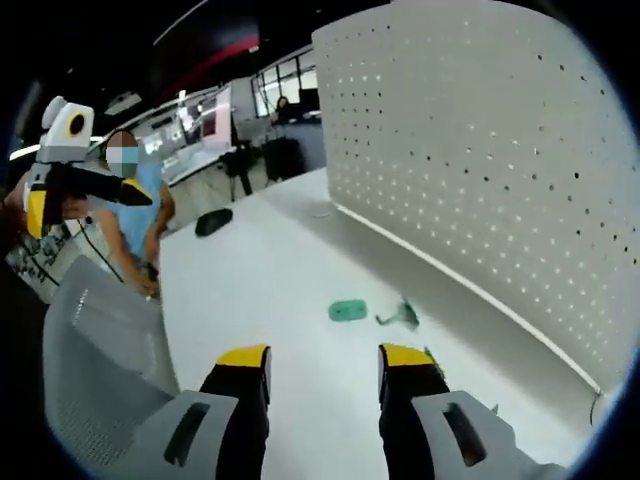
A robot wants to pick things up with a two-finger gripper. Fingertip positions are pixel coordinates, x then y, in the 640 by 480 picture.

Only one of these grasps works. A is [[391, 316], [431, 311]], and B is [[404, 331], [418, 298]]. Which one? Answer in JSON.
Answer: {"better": "A", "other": "slips"}

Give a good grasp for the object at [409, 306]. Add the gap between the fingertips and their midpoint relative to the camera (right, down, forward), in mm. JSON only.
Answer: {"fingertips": [[402, 317], [421, 310]], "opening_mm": 27, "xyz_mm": [107, 80, 231]}

